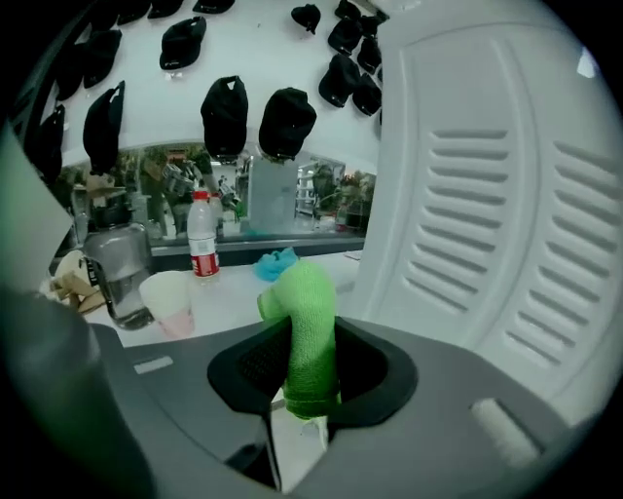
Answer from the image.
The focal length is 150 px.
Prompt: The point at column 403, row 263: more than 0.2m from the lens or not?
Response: no

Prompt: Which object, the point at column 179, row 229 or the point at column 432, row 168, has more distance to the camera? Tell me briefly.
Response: I'd go with the point at column 179, row 229.

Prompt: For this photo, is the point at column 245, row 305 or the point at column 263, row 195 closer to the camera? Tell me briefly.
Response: That's the point at column 245, row 305.

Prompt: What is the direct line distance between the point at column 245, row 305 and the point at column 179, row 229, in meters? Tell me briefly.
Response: Looks like 0.528m.

